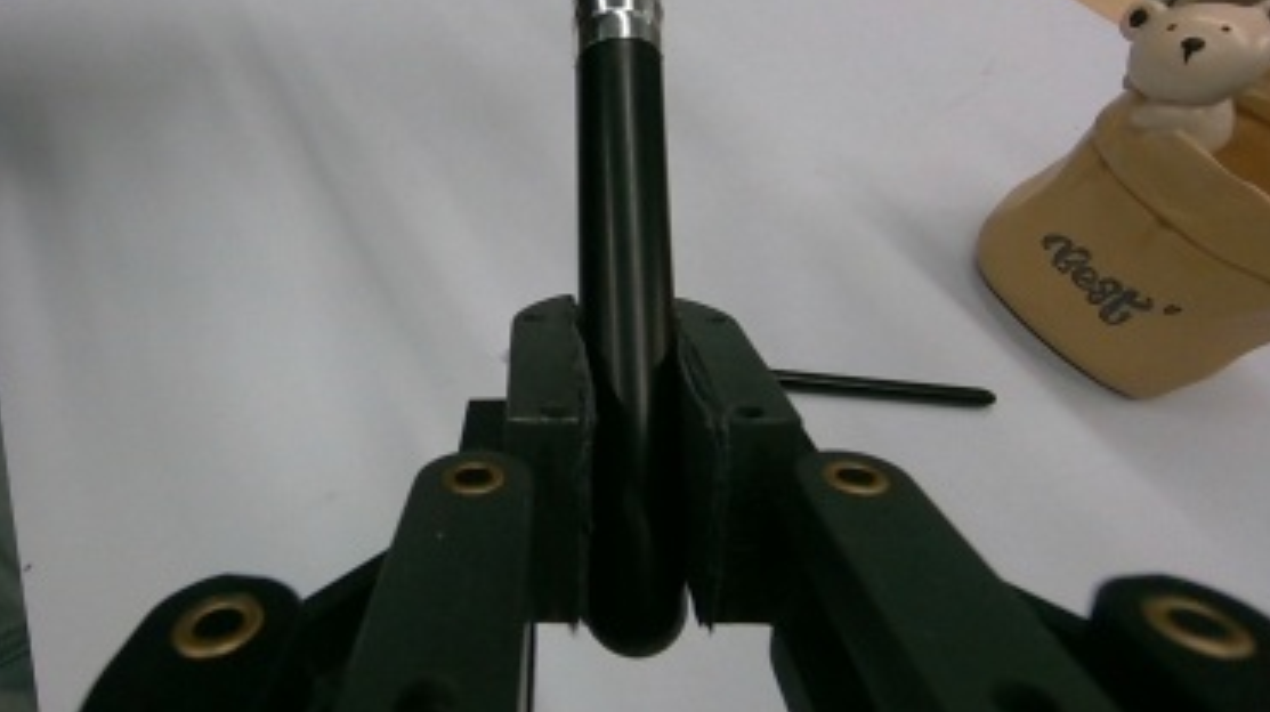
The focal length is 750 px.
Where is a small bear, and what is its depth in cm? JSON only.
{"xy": [1203, 46], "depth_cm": 18.0}
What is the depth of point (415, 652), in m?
0.050
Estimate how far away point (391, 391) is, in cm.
21.6
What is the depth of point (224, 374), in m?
0.215
